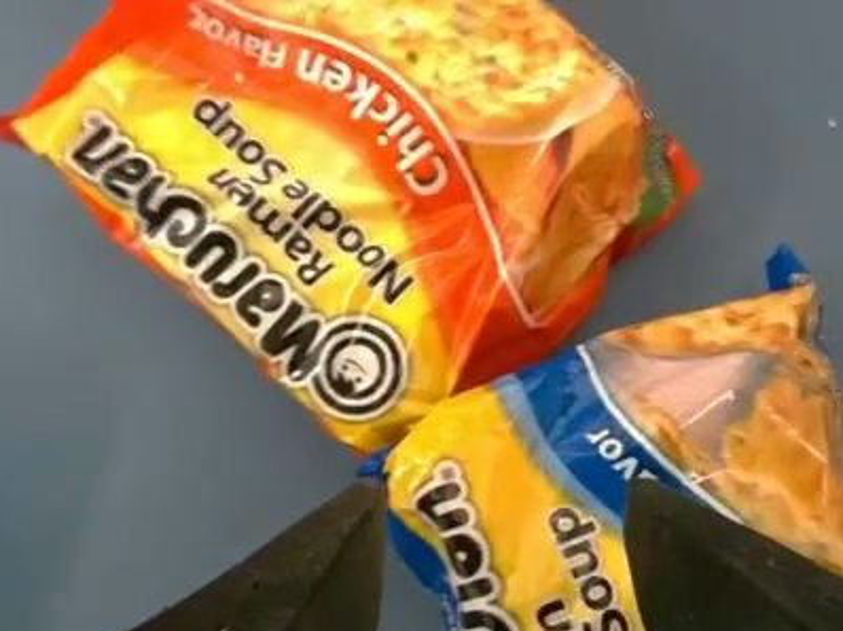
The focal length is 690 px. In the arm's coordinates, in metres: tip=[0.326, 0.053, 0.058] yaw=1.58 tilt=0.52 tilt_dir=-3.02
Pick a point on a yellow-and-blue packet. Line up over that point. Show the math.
Yellow-and-blue packet: pixel (555, 583)
Where the gripper would land: (505, 506)
Gap right in the picture ~ 0.010 m
Gap up in the picture ~ -0.015 m
Picture right, in the arm's axes = (cos(yaw), sin(yaw)) = (cos(1.58), sin(1.58)) = (-0.009, 1.000)
Picture up, in the arm's axes = (-sin(yaw), cos(yaw)) = (-1.000, -0.009)
Move = gap right * picture right + gap up * picture up = 0.010 * (-0.009, 1.000) + (-0.015) * (-1.000, -0.009) = (0.015, 0.010) m
Goal = tip + move = (0.326, 0.053) + (0.015, 0.010) = (0.341, 0.063) m
Length of the move = sqrt(0.015**2 + 0.010**2) = 0.018 m
Lined up already (within 0.02 m)? 0.018 < 0.02, so yes
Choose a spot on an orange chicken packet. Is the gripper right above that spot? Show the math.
Orange chicken packet: pixel (375, 193)
Where the gripper would land: (505, 506)
Gap right in the picture ~ -0.026 m
Gap up in the picture ~ 0.066 m
Picture right, in the arm's axes = (cos(yaw), sin(yaw)) = (cos(1.58), sin(1.58)) = (-0.009, 1.000)
Picture up, in the arm's axes = (-sin(yaw), cos(yaw)) = (-1.000, -0.009)
Move = gap right * picture right + gap up * picture up = -0.026 * (-0.009, 1.000) + 0.066 * (-1.000, -0.009) = (-0.066, -0.027) m
Goal = tip + move = (0.326, 0.053) + (-0.066, -0.027) = (0.260, 0.026) m
Length of the move = sqrt((-0.066)**2 + (-0.027)**2) = 0.071 m
Lined up (within 0.02 m)? 0.071 >= 0.02, so no
